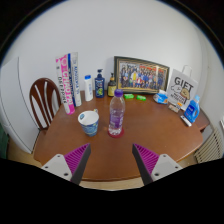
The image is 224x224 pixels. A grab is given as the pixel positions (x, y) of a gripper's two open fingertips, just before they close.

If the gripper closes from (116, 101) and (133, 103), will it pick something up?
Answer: No

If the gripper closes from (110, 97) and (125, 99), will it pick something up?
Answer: Yes

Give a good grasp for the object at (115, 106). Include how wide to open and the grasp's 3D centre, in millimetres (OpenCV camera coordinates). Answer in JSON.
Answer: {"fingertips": [[111, 98], [125, 98]], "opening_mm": 50, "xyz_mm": [22, -47, 317]}

